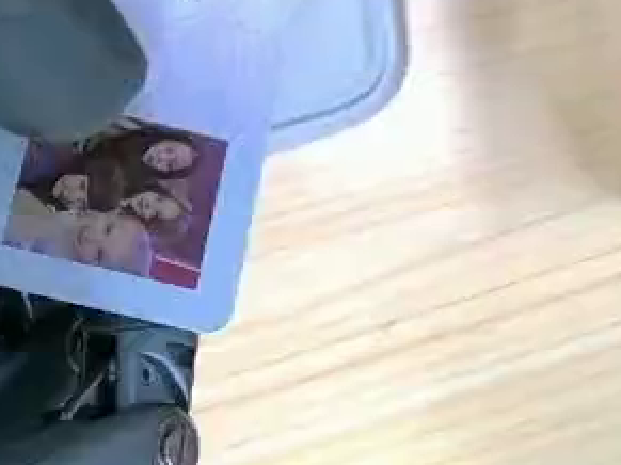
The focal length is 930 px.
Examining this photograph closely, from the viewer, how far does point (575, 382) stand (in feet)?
0.867

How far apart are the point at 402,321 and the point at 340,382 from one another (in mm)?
22

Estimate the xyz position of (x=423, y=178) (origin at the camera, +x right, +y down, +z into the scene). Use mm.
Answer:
(24, -12, 214)

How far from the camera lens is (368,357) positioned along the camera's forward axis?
238 millimetres

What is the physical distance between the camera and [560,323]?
251 mm

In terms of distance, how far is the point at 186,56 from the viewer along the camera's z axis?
0.417ft

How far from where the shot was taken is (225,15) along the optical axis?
0.128m

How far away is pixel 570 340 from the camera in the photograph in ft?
0.837

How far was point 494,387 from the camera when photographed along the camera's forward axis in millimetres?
256

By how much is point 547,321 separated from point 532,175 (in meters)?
0.044

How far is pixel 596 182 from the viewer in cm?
22.9

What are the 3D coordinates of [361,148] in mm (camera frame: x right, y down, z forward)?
(10, -18, 205)

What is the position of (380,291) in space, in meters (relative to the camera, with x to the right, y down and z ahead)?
(0.015, 0.013, 0.228)

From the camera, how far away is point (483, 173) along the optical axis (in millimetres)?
219
